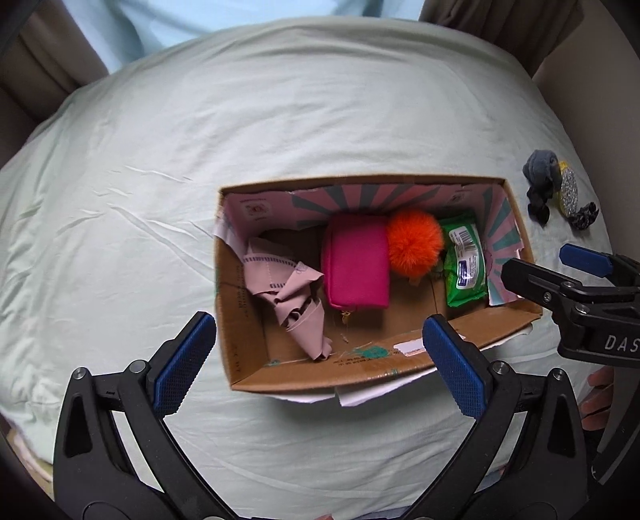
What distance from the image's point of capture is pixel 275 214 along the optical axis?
249 millimetres

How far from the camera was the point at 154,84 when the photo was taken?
1.219 ft

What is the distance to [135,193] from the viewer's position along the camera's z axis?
0.987 ft

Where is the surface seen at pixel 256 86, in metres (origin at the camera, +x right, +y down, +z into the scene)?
(-0.112, -0.292, 0.359)

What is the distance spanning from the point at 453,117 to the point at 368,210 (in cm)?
30.4

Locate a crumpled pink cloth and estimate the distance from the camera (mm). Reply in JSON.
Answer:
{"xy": [284, 287], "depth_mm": 220}

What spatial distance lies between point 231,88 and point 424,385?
21.68 inches

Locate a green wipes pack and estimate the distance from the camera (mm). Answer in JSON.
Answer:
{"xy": [466, 259], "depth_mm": 247}

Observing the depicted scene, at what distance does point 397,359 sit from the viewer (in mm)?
187

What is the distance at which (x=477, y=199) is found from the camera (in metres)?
0.248

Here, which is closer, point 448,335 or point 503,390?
point 503,390

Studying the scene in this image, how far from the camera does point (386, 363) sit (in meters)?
0.181

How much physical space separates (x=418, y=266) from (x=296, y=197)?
0.139 m

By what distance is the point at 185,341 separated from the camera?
8.6cm

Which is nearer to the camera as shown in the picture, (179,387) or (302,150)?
(179,387)

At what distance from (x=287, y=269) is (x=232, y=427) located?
0.683 ft

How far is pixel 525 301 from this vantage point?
20.1 cm

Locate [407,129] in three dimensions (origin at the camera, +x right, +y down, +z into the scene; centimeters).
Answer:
(14.2, -19.4, 34.3)

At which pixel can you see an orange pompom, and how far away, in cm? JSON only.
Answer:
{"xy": [414, 243], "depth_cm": 23.1}

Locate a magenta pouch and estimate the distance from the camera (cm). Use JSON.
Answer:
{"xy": [356, 267], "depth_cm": 24.2}

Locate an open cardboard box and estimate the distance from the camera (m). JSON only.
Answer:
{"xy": [240, 312], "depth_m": 0.209}

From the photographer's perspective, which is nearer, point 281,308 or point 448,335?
point 448,335
